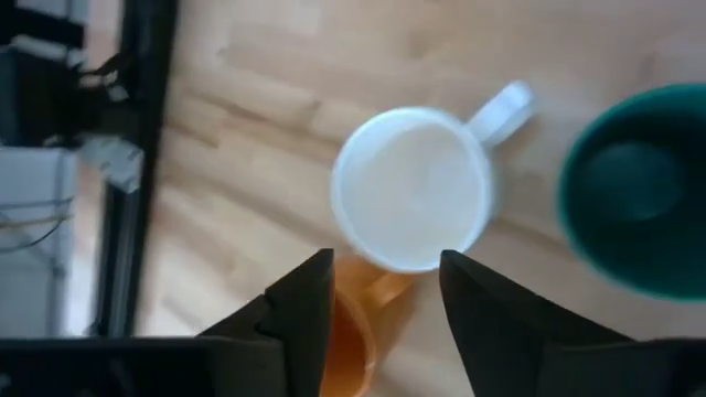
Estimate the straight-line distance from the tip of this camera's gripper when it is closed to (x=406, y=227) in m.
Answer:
0.101

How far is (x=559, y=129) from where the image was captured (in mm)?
228

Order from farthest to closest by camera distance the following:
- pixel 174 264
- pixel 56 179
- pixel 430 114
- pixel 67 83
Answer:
pixel 56 179
pixel 174 264
pixel 67 83
pixel 430 114

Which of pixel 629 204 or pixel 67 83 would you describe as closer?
pixel 629 204

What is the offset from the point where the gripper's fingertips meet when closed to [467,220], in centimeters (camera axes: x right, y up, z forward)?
(5.0, 0.9, 8.4)

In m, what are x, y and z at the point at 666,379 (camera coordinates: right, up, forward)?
(0.033, -0.019, 0.037)

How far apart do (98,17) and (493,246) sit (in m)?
0.540

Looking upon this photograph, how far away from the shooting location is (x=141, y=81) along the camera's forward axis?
0.397 m

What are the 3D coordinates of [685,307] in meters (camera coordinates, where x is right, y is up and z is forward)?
(0.193, -0.062, 0.207)

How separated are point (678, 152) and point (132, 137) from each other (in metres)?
0.480

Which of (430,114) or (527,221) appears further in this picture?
(527,221)

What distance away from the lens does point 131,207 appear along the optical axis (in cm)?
44.2

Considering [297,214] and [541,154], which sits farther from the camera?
[297,214]

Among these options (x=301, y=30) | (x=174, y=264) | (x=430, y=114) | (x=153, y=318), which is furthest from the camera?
(x=153, y=318)

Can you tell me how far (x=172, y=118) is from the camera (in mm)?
409

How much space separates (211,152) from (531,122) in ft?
1.019

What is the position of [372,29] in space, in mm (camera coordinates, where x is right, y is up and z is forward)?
(13, 137, 282)

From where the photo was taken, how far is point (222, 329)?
0.061 meters

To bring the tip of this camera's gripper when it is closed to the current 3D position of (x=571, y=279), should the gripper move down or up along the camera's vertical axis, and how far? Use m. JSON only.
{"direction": "down", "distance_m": 0.032}

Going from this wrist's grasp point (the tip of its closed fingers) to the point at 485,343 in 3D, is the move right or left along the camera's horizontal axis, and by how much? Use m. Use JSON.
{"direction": "right", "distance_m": 0.018}

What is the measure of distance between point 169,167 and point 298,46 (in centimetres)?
22.1

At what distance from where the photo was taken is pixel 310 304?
72 mm

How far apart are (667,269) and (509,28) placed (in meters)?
0.171

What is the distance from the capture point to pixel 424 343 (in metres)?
0.288

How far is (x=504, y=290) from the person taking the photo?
0.251 feet

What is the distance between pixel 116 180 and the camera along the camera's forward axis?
431 mm

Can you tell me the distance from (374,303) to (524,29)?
0.201 m
